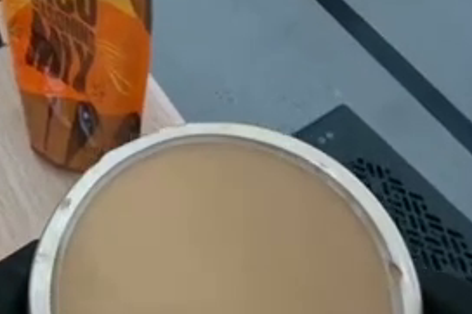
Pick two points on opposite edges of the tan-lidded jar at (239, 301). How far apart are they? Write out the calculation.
Real size: about 5.7 cm
Edge pixels: (28, 301), (422, 301)
Size in the image = 422 - 28 = 394 px
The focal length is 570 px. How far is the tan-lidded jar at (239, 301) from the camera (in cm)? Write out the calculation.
Distance = focal length * real size / size in the image = 570 * 5.7 / 394 = 8.2 cm
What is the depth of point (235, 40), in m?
1.502
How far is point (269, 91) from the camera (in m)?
1.406
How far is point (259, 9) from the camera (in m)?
1.564
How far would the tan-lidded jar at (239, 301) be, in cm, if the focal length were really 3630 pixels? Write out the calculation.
Distance = focal length * real size / size in the image = 3630 * 5.7 / 394 = 52.5 cm
